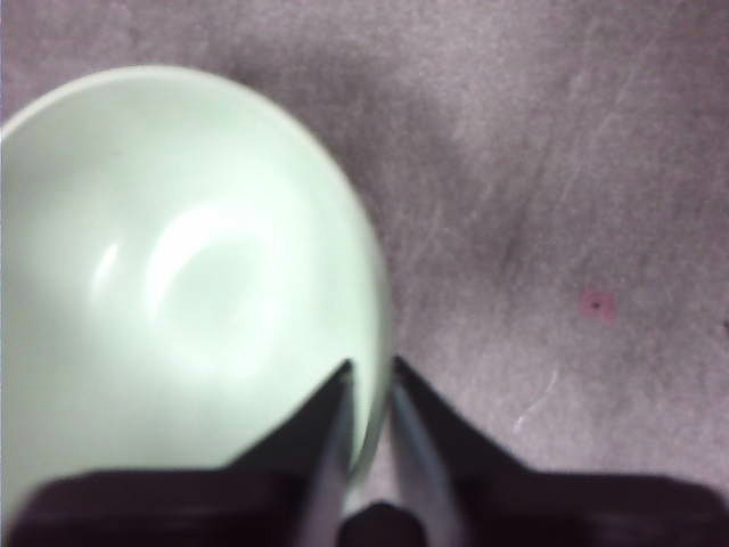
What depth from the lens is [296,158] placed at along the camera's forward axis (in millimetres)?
147

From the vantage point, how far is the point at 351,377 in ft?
0.388

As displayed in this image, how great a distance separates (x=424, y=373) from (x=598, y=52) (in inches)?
4.49

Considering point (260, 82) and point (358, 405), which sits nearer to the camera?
point (358, 405)

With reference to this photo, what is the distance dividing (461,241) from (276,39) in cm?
9.5

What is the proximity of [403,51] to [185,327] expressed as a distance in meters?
0.118

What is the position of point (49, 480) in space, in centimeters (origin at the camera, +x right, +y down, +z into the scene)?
(-9.5, 6.1, 15.0)

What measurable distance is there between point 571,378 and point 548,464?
2.8 cm

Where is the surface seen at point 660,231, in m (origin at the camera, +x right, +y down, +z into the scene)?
(0.086, -0.012, 0.155)

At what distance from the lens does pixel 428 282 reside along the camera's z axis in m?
0.169

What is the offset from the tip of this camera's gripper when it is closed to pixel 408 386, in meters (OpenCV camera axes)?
(0.008, -0.001, -0.022)

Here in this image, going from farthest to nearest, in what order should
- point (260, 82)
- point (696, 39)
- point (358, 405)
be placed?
point (260, 82)
point (696, 39)
point (358, 405)

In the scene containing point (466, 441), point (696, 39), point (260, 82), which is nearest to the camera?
point (466, 441)

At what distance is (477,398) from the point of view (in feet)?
0.546

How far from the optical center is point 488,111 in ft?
0.542

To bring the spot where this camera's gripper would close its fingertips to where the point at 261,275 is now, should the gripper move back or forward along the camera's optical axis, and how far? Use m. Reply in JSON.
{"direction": "forward", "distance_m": 0.036}

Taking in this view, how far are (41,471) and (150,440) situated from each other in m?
0.030

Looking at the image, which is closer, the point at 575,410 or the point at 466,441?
the point at 466,441

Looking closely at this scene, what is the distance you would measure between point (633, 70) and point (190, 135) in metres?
0.134

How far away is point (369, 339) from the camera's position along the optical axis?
0.136 m

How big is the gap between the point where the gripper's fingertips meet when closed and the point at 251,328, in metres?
0.056

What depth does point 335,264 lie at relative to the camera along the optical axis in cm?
15.5

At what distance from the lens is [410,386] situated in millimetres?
112

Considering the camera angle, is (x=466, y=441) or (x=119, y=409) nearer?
(x=466, y=441)

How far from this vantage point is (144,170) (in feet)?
0.521

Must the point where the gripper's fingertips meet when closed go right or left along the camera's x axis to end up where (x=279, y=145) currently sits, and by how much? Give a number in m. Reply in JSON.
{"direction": "left", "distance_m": 0.026}

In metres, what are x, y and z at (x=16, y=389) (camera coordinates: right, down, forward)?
(-0.107, 0.035, 0.155)
